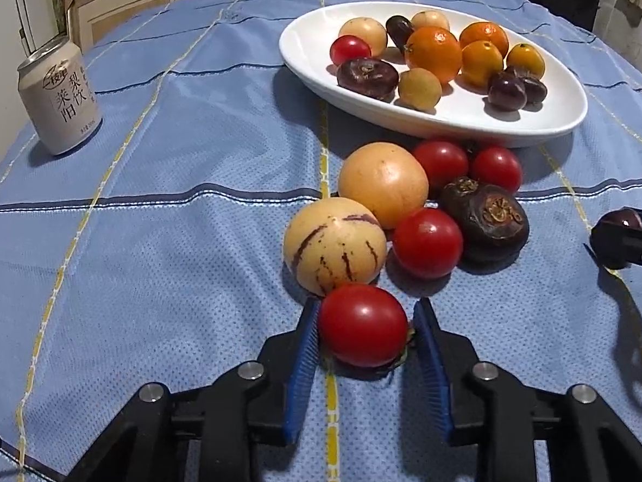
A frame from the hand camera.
1. How wide should I open the fingers to get around the red tomato located at <360, 320>? Tell me briefly.
Roughly 31 mm.
2. Depth of the cherry tomato located at <496, 166> from the viewer? Answer in a sentence.
That's 165 mm.
